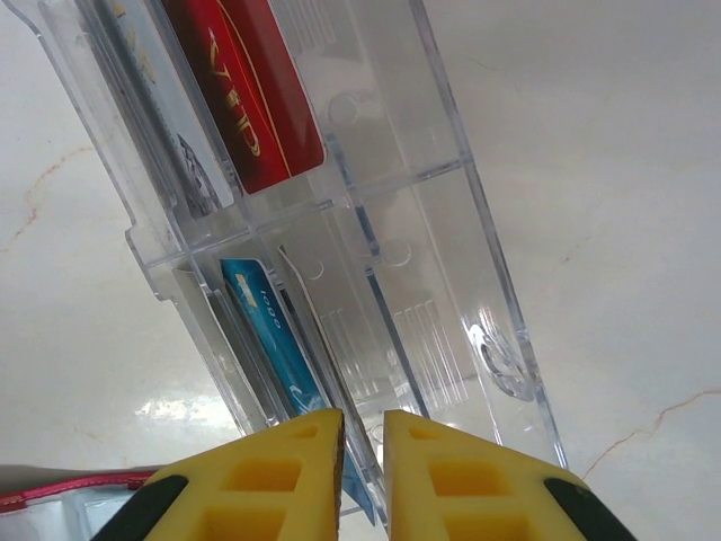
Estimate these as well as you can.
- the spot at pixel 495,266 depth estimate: 18.5cm.
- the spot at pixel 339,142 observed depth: 16.9cm.
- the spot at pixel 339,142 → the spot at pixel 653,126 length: 12.5cm.
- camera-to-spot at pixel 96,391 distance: 19.1cm.
